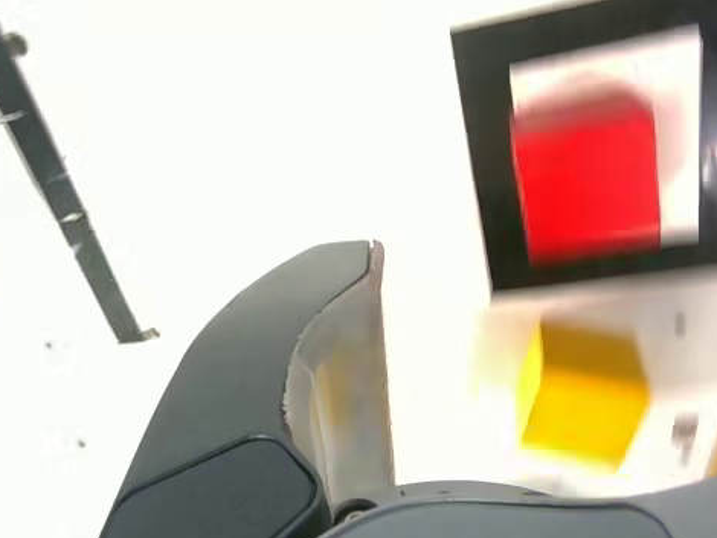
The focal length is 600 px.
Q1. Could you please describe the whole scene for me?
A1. A dark grey gripper reaches in from the bottom over a bright white surface. To the right are a red block inside a black square outline and a yellow block near it, both somewhat blurry. On the left, a dark strip runs diagonally across the surface.

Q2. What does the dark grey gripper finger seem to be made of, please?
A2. Probably plastic

Q3. how far is it the red cube at (586, 180) to the yellow cube at (583, 397)
Roughly is fine.
A3. around 0.09 m

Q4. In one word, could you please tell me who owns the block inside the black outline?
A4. Unknown

